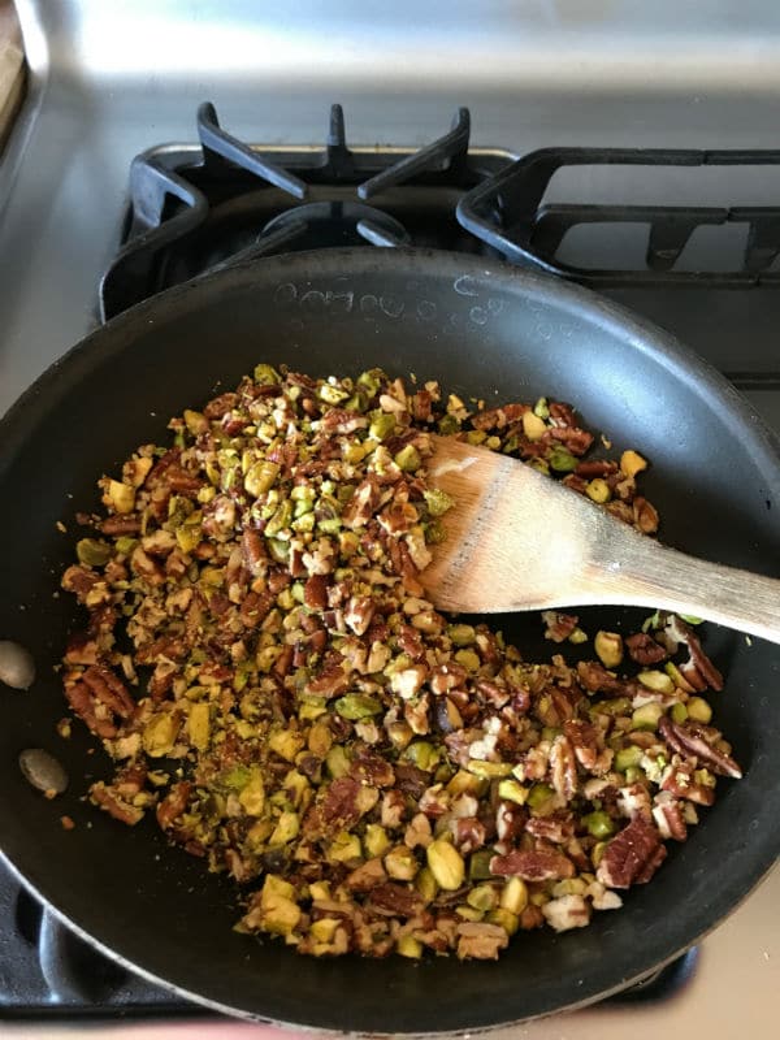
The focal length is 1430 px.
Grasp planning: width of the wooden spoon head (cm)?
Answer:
6.4 cm or so.
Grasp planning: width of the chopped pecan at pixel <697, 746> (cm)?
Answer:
1.0 cm or so.
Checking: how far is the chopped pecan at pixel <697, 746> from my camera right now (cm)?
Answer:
That's 39.9 cm.
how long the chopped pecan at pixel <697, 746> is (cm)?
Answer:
That's around 2.7 cm.
